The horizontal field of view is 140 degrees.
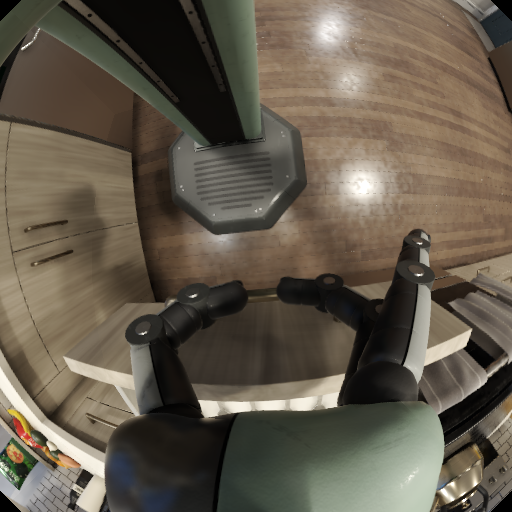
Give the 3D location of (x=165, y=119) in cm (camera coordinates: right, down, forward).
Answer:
(-46.8, -70.6, 85.2)

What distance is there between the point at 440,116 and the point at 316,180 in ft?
3.459

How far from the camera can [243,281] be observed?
3.410 ft

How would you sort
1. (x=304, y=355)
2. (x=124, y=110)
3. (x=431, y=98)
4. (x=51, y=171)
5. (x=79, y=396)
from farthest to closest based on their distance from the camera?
1. (x=431, y=98)
2. (x=124, y=110)
3. (x=51, y=171)
4. (x=79, y=396)
5. (x=304, y=355)

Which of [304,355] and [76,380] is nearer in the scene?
[304,355]

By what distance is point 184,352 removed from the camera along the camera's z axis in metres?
0.149

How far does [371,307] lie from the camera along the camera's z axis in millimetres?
83

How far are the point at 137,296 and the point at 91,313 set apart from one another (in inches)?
11.58

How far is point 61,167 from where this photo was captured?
1.327 feet

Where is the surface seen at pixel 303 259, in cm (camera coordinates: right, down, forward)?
(23.1, 1.7, 100.0)

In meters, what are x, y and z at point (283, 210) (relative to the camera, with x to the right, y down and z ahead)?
(0.102, -0.169, 0.759)

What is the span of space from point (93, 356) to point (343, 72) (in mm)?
1383

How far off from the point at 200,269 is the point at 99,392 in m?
0.744

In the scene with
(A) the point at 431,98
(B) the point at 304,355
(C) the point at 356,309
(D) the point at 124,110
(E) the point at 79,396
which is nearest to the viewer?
(C) the point at 356,309

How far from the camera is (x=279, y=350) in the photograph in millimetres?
144

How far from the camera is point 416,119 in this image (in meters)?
0.773

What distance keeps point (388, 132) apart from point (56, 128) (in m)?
1.422

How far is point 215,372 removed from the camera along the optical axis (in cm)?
12.6

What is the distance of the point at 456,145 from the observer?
775 millimetres

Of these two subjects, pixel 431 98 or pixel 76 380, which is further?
pixel 431 98

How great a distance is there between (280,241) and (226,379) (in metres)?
0.889

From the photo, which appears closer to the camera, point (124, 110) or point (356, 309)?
point (356, 309)

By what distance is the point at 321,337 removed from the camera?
15.1 cm
